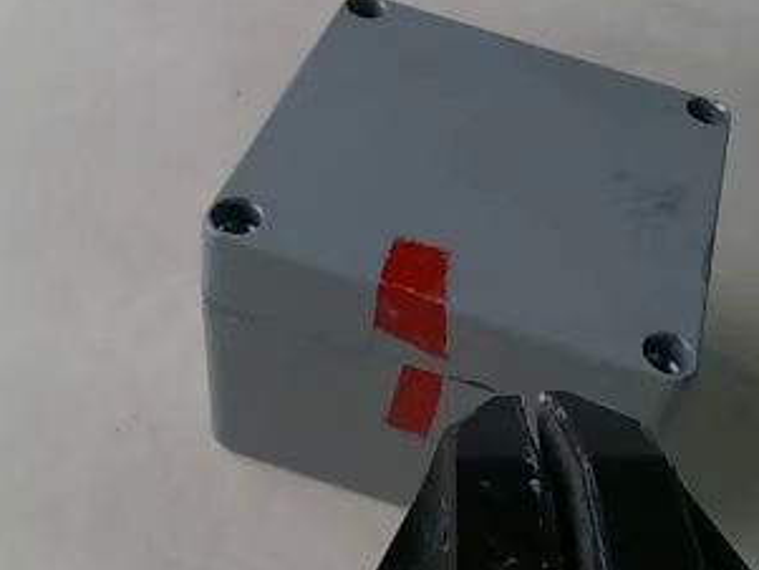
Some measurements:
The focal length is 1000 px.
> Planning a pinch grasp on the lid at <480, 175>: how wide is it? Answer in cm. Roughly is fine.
Approx. 8 cm.
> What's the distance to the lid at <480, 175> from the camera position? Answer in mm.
Approx. 165 mm.
